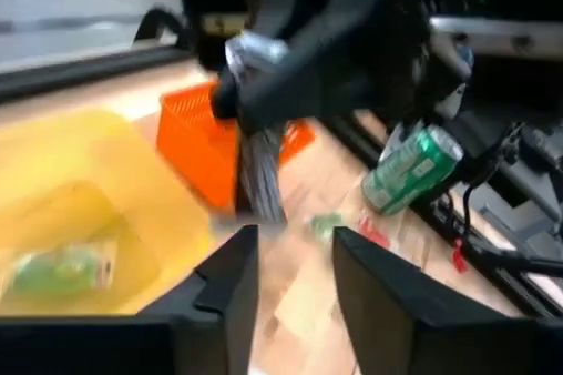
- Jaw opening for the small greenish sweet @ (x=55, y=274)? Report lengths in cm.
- Around 2.8 cm, I'd say.
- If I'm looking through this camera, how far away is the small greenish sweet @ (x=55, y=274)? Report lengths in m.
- Looks like 0.215 m.
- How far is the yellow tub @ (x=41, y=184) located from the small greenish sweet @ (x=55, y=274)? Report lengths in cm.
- Looks like 7.4 cm.
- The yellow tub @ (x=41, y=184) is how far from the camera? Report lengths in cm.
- Approximately 25.4 cm.
